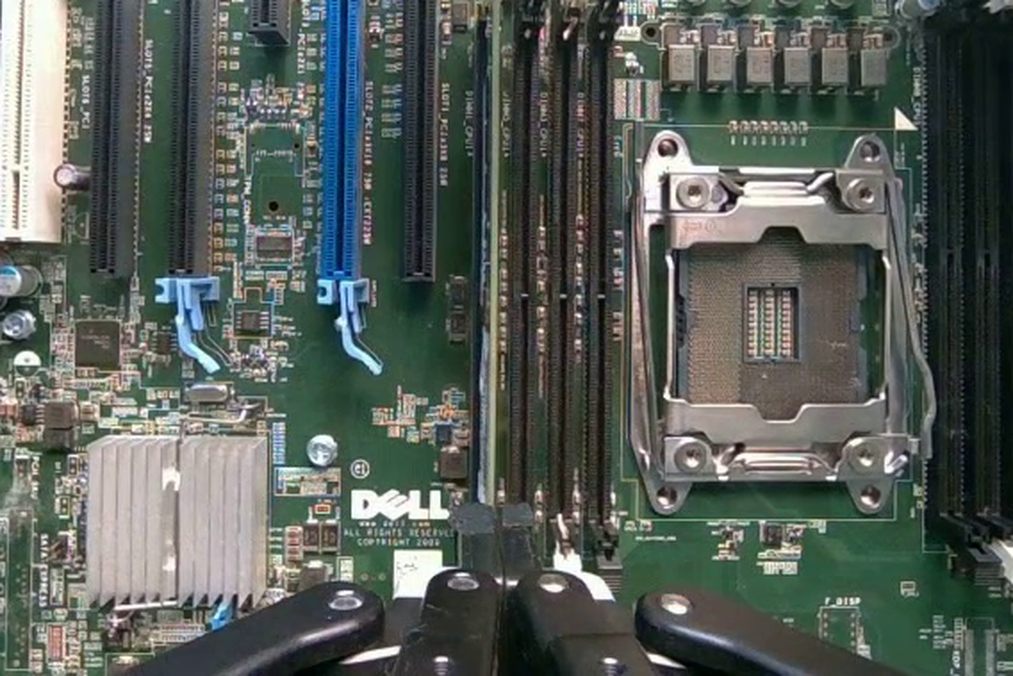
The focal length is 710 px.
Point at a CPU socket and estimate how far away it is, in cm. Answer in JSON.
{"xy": [776, 345], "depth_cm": 18.9}
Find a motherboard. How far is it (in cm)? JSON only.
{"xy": [373, 177], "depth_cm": 19.2}
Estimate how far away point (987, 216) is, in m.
0.19
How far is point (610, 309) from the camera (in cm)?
18.9
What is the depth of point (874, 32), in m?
0.19
